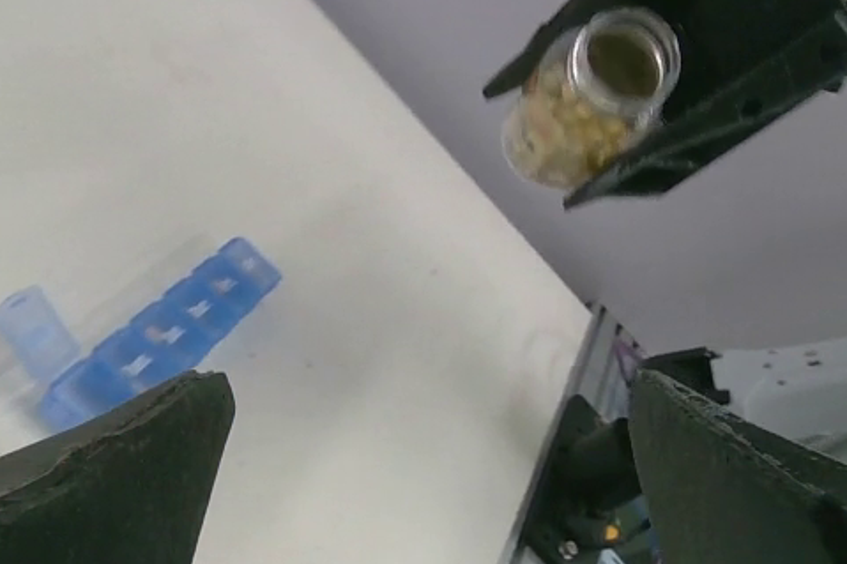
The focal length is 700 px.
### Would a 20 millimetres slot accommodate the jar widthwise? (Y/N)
N

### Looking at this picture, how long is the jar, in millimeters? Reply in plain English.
It comes to about 80 millimetres.

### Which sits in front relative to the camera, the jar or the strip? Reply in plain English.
The jar is nearer the lens.

